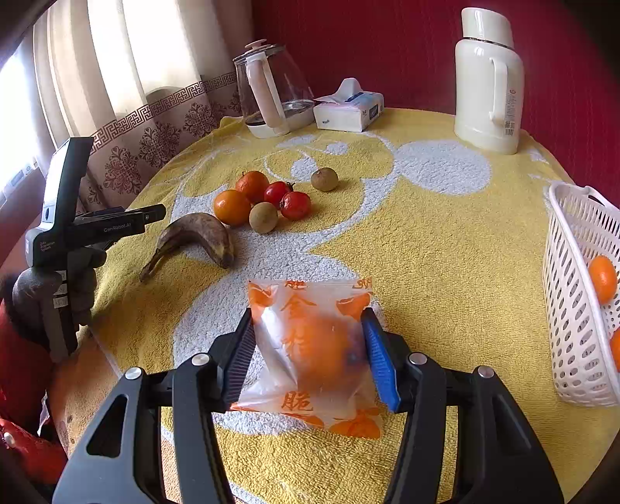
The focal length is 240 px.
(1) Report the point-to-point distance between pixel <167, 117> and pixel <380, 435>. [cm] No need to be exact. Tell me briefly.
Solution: Approximately 93 centimetres.
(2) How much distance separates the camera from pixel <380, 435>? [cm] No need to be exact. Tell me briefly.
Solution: Its depth is about 9 centimetres.
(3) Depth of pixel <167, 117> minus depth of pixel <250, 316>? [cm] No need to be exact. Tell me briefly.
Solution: The gap is 51 centimetres.
